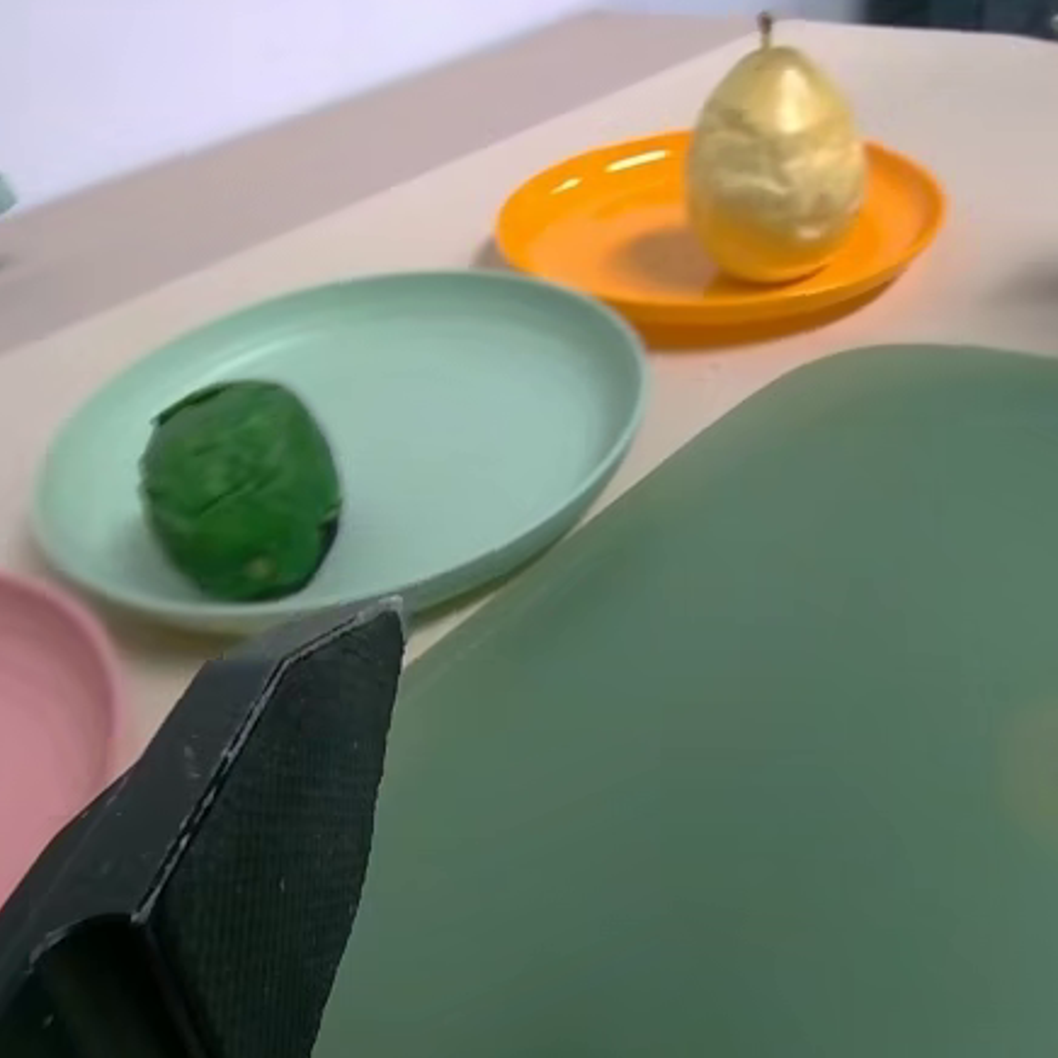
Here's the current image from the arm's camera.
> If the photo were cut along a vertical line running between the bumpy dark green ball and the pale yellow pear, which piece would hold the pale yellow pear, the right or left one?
right
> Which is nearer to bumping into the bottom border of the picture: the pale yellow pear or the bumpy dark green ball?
the bumpy dark green ball
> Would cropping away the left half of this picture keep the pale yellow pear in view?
yes
